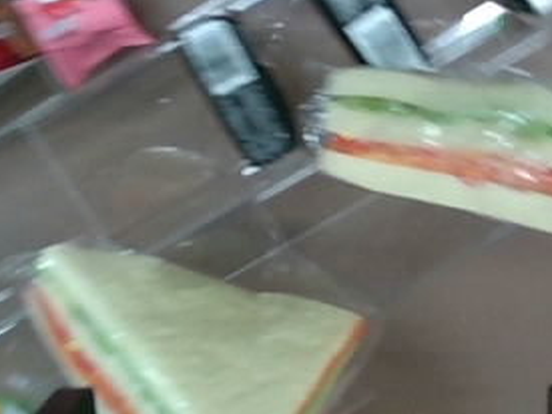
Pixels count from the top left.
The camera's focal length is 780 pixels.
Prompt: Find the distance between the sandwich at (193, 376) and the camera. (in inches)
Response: 12.3 in

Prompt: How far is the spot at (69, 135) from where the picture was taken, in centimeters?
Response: 51.2 cm

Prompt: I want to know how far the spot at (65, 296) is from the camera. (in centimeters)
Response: 34.7 cm

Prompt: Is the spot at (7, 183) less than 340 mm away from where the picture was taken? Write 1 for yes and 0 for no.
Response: 0

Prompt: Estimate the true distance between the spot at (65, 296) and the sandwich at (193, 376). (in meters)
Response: 0.072 m

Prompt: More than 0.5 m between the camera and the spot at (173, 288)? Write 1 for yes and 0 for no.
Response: 0

